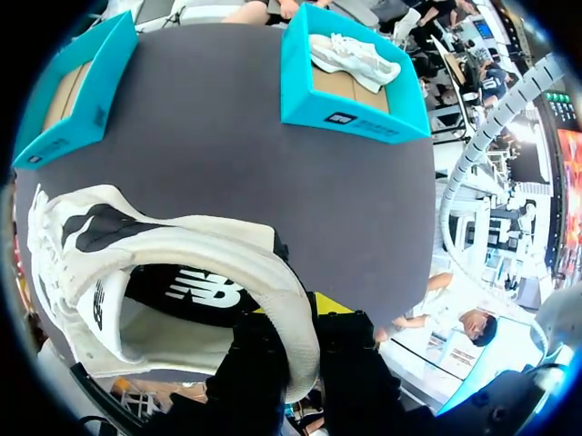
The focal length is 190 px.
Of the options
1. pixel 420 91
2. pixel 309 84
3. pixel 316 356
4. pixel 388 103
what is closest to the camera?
pixel 316 356

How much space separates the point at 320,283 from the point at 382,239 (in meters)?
0.230

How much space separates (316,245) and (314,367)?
37.4cm

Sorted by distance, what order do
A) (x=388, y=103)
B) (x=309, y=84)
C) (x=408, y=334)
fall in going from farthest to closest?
(x=408, y=334), (x=388, y=103), (x=309, y=84)

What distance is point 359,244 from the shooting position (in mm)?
496

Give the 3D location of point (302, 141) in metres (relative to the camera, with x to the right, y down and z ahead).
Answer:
(-0.004, -0.181, 0.393)

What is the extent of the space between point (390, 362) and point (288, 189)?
6.208ft

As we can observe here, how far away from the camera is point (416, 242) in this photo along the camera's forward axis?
62.5 cm

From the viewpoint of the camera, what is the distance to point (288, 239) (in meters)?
0.406

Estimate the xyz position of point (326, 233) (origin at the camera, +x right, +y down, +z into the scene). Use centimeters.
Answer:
(5.3, 2.4, 44.6)

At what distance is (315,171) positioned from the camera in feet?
1.361

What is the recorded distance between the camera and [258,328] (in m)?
0.078

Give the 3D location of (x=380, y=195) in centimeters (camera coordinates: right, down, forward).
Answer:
(21.7, -7.9, 51.1)

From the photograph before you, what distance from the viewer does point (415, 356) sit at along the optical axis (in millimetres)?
1303

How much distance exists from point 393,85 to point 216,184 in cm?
60.1

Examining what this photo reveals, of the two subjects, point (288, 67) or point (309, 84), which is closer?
point (309, 84)

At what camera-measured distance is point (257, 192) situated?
367mm

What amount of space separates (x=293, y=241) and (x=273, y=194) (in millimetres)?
108

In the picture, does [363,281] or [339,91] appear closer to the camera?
[339,91]

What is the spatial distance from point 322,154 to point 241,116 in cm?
19.9

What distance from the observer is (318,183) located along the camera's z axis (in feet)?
1.387

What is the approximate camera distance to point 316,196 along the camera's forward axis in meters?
0.424
